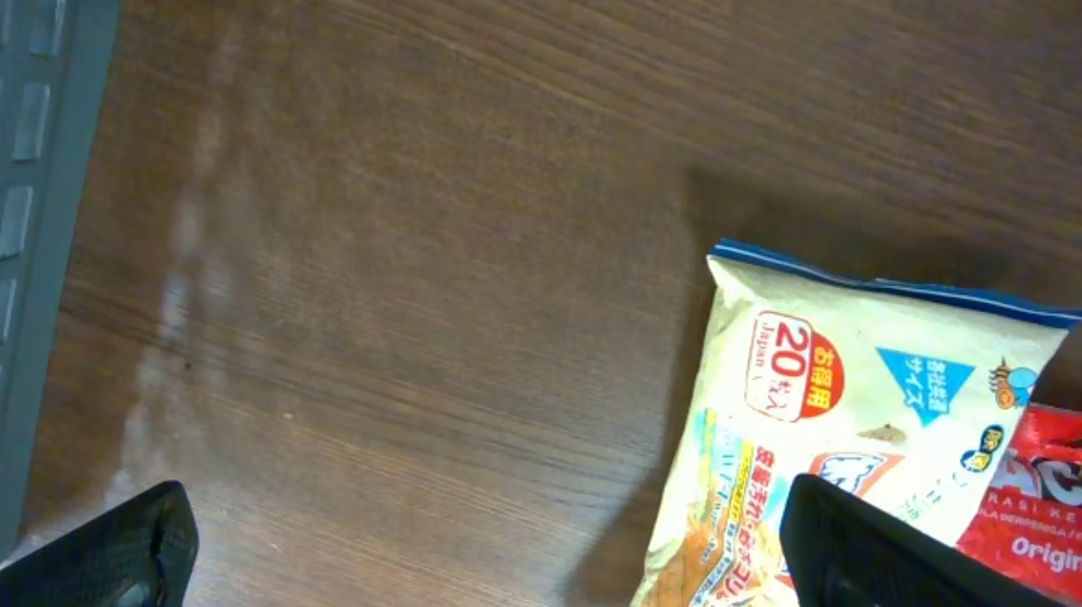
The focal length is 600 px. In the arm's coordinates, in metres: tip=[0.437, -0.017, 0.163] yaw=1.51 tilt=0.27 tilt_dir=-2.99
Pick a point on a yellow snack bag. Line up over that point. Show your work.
Yellow snack bag: pixel (824, 447)
Spot straight below the gripper: (513, 303)
Gap right in the image ≈ 0.115 m
Gap up in the image ≈ -0.041 m
Image right, in the arm's axes = (cos(yaw), sin(yaw)) = (cos(1.51), sin(1.51)) = (0.061, 0.998)
Image up, in the arm's axes = (-sin(yaw), cos(yaw)) = (-0.998, 0.061)
Move = gap right * image right + gap up * image up = 0.115 * (0.061, 0.998) + (-0.041) * (-0.998, 0.061) = (0.048, 0.112) m
New position = tip + move = (0.437, -0.017) + (0.048, 0.112) = (0.485, 0.095) m
Length of the move = sqrt(0.048^2 + 0.112^2) = 0.122 m
Lined up to begin with (within 0.02 m)? 0.122 >= 0.02, so no
